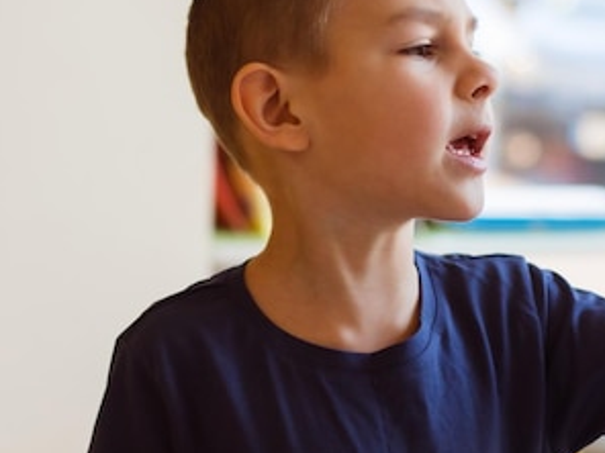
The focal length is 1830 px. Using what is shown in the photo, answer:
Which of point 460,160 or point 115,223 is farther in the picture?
point 115,223

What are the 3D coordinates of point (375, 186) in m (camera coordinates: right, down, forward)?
(0.05, -0.02, 1.14)

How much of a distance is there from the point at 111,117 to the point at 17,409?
0.37 meters

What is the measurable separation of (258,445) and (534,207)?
1.48 meters

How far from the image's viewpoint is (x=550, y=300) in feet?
3.98

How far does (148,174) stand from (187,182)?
0.16 ft

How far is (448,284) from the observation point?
47.8 inches

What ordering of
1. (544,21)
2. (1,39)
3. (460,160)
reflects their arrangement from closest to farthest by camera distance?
(460,160) < (1,39) < (544,21)

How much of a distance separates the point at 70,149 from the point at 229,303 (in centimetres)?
106

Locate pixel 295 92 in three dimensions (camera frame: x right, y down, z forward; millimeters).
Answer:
(-5, -86, 1170)

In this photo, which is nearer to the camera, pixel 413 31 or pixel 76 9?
pixel 413 31

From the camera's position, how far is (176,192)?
222 centimetres

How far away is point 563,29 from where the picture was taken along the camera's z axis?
2749mm

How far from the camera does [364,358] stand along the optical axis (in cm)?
114

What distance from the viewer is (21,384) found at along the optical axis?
220 cm

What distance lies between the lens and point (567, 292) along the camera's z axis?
1223mm

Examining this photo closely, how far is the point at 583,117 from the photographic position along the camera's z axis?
2786 millimetres

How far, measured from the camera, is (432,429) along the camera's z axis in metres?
1.13

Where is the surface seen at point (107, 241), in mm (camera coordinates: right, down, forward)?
(-235, 19, 2210)

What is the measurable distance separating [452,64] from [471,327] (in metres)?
0.18

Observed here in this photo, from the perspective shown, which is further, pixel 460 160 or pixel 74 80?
pixel 74 80

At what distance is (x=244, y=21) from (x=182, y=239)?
1.05 meters

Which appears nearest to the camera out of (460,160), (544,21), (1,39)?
(460,160)
